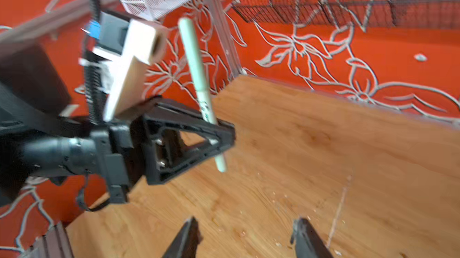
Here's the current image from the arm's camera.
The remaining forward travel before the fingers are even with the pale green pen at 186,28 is 0.133m.
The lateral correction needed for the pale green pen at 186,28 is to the left.
